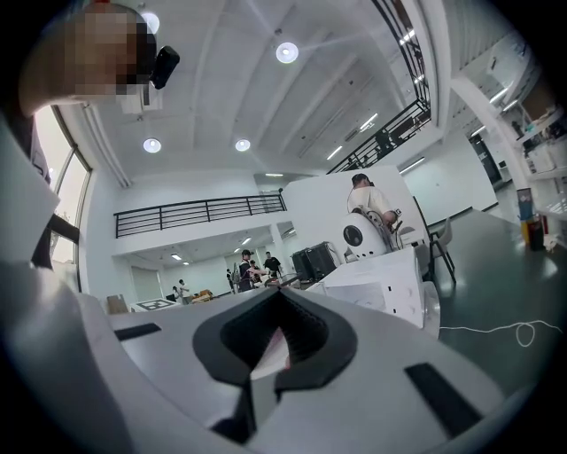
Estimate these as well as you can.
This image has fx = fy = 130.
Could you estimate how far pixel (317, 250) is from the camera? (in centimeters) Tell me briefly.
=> From the viewpoint of this photo, pixel (317, 250) is 349.6 cm away.
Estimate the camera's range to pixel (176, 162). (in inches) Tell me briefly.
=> From the viewpoint of this photo, pixel (176, 162) is 152.0 in away.
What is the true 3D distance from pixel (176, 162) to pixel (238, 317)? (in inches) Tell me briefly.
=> A straight line from pixel (176, 162) to pixel (238, 317) would be 230.1 in long.
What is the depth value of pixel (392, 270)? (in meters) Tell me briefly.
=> Seen from the camera, pixel (392, 270) lies at a depth of 0.410 m.
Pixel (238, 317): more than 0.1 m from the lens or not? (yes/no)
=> No.
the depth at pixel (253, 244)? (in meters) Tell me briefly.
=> In camera coordinates, pixel (253, 244) has a depth of 6.103 m.
